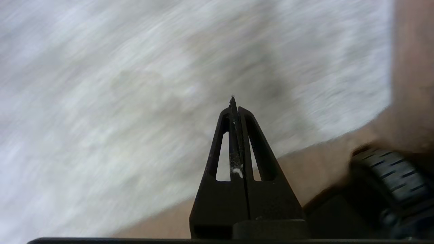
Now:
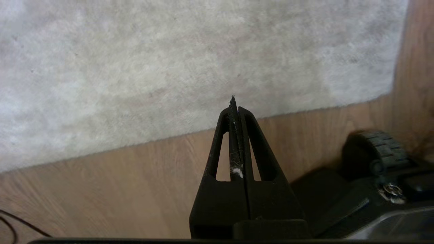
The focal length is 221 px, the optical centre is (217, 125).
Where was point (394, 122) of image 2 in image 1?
[402, 126]
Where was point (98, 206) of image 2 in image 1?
out of view
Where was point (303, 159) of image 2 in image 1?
[309, 186]
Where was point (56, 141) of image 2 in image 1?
out of view
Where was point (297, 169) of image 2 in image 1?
[305, 196]
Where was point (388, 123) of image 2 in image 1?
[395, 129]
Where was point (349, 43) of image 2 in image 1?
[328, 76]
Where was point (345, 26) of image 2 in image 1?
[318, 60]
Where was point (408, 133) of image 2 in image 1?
[420, 132]
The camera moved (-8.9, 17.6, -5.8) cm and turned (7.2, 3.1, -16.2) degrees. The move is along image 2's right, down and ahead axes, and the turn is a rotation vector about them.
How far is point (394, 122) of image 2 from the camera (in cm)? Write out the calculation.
In image 1: (402, 126)
Lens distortion: small
With the camera's turn undone = (402, 126) rotated by (-7.2, -3.1, 16.2) degrees = (375, 202)
Disparity in y = 202 - 122 = 80 px
Pixels from centre = 202 - 125 = 77 px
Depth = (focal length * move down - pixels from centre * move ahead) / disparity = (221 * 17.6 - 77 * (-5.8)) / 80 = (3889.6 - (-446.6)) / 80 = 4336.2 / 80 = 54.2 cm
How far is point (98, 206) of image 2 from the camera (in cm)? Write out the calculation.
In image 1: out of view, so can't triangulate
Estimated depth ~ 61.2 cm
